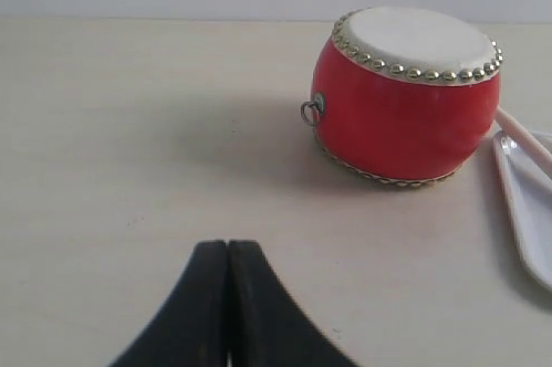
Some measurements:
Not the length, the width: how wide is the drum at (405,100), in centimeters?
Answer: roughly 13.5 cm
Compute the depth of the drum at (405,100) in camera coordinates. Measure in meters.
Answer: It's roughly 0.375 m from the lens.
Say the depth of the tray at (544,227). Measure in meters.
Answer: Depth: 0.395 m.
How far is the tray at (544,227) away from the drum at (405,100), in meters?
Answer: Roughly 0.141 m.
